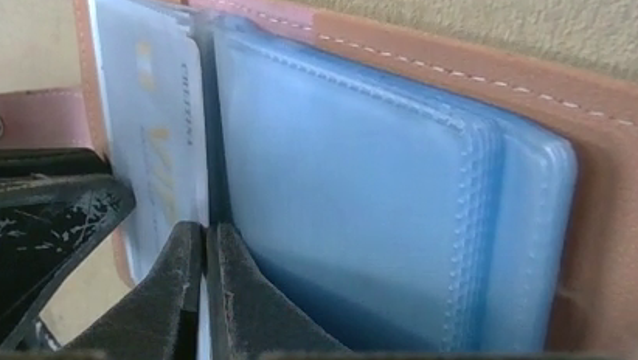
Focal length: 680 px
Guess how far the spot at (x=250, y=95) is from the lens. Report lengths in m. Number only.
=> 0.126
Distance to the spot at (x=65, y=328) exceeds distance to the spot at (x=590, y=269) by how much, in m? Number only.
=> 0.226
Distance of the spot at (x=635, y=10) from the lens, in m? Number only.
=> 0.074
